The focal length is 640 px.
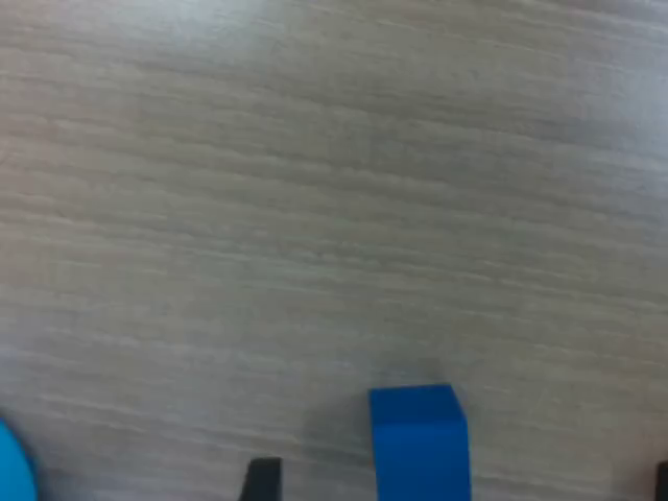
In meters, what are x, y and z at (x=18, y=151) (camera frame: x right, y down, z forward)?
(-0.089, -0.029, 0.183)

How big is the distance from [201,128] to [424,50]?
0.219 ft

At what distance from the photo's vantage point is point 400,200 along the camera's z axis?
0.616 feet

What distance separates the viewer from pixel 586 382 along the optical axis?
0.650 ft

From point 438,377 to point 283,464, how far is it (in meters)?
0.056

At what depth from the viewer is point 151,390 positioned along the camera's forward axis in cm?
19.6

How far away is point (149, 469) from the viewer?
0.200 m

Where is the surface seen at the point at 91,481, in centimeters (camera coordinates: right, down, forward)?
(-7.5, 7.1, 20.0)

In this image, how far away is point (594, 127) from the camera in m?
0.185

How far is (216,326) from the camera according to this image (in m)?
0.193

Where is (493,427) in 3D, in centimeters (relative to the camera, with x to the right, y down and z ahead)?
(5.0, 5.5, 20.0)

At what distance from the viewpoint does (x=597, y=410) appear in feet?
0.655

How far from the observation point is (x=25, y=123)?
182mm

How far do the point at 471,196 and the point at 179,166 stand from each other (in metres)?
0.086

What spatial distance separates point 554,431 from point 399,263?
7.3cm

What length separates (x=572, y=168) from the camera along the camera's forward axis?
0.614 feet

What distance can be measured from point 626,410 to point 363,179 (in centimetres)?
10.9

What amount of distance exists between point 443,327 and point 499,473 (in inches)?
2.01
